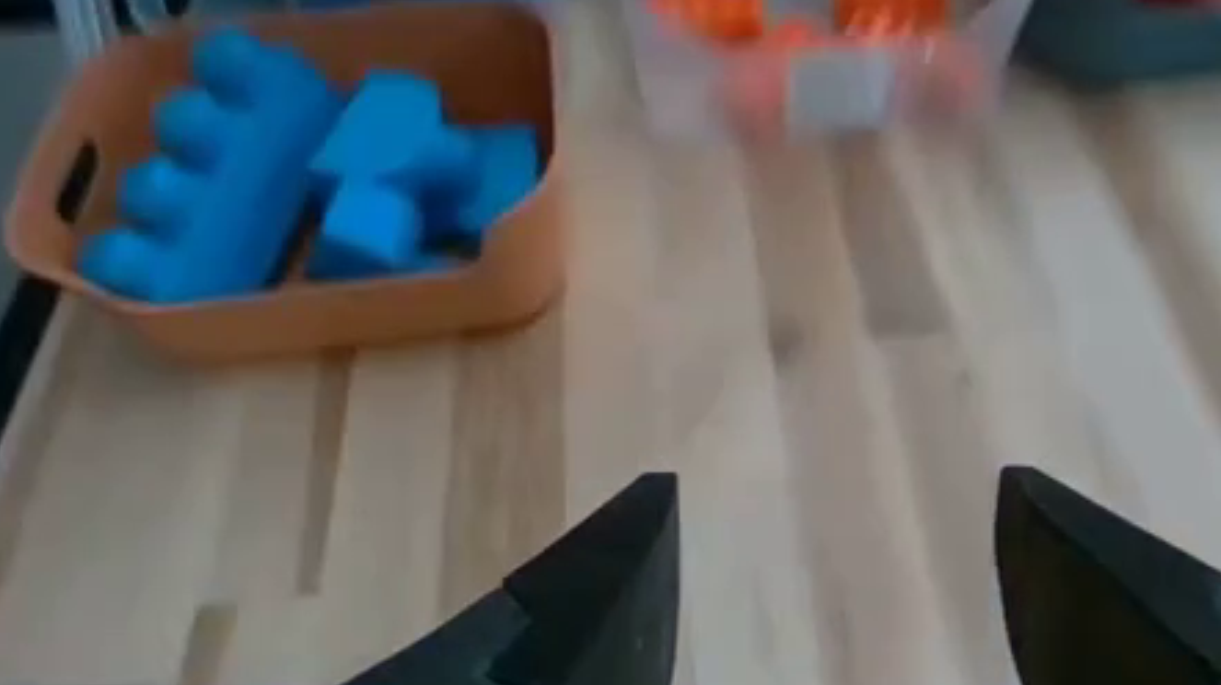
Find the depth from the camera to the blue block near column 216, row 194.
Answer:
approx. 36.0 cm
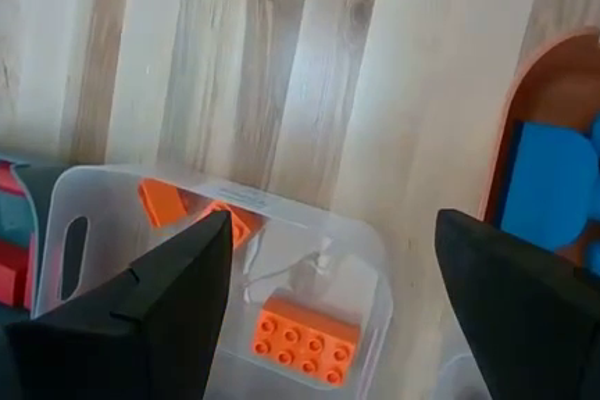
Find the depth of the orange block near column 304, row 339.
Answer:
approx. 28.2 cm
